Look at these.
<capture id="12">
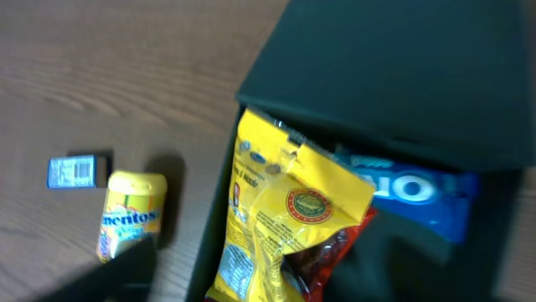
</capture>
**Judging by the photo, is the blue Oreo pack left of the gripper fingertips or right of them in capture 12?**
Right

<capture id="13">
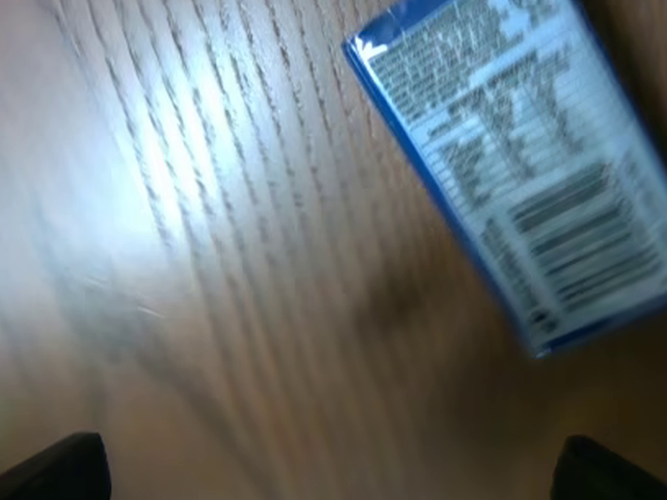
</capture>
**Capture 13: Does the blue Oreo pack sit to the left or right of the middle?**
Right

